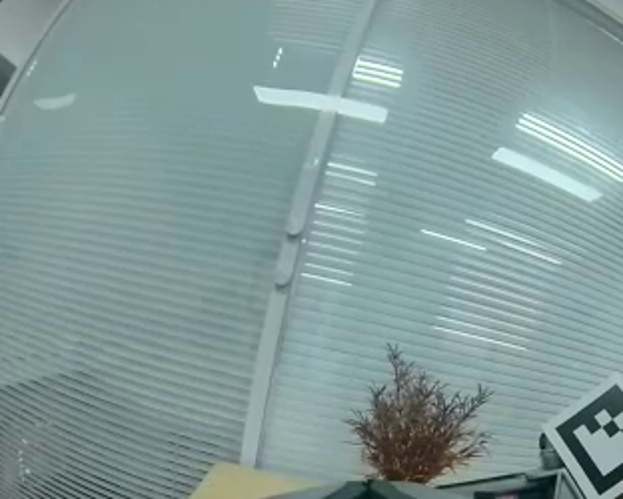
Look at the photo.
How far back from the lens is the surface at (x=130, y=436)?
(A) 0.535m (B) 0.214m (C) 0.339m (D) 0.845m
(A) 0.535m
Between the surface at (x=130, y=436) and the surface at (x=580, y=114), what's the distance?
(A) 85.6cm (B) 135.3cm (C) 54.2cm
(B) 135.3cm
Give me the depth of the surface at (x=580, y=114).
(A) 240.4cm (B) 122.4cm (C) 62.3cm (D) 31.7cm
(C) 62.3cm
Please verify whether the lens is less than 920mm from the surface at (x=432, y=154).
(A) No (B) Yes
(B) Yes
